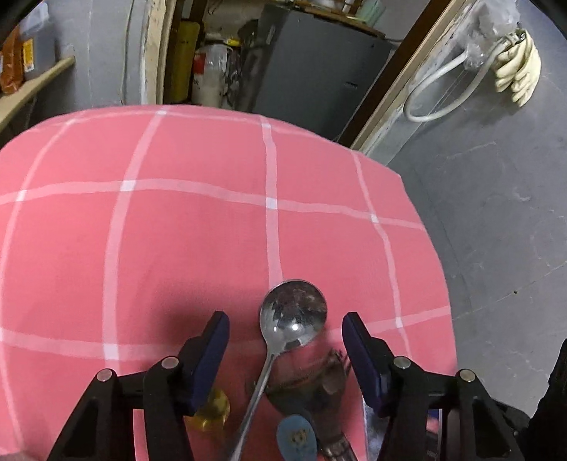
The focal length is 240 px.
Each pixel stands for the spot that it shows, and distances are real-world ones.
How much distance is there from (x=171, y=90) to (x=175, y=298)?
156.5cm

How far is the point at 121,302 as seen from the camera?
0.347 feet

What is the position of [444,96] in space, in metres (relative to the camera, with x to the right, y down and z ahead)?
(0.496, -0.442, 0.527)

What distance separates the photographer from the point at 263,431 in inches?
3.95

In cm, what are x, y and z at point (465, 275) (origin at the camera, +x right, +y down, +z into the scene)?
(49.9, 10.8, 49.9)

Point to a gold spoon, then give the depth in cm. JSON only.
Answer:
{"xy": [213, 408], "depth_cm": 9.8}

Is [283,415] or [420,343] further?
[420,343]

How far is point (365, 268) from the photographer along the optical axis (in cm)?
18.5

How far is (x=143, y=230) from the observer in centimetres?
12.7

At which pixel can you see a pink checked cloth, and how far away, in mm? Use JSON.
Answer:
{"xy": [174, 238], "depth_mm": 134}

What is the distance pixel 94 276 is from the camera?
10.4 cm

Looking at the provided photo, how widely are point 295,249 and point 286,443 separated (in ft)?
0.427

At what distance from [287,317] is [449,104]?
74.6 centimetres

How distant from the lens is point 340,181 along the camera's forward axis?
9.00 inches

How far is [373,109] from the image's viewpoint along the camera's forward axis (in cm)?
70.4

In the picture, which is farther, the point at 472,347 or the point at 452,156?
the point at 452,156

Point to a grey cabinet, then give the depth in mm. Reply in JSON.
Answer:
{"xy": [321, 69], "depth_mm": 831}

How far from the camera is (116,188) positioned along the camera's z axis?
0.423 ft

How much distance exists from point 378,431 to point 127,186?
24.7 cm

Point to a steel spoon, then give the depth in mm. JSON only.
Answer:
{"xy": [292, 314], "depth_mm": 133}

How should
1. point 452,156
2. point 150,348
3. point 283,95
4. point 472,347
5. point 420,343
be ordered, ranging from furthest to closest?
1. point 283,95
2. point 452,156
3. point 472,347
4. point 420,343
5. point 150,348
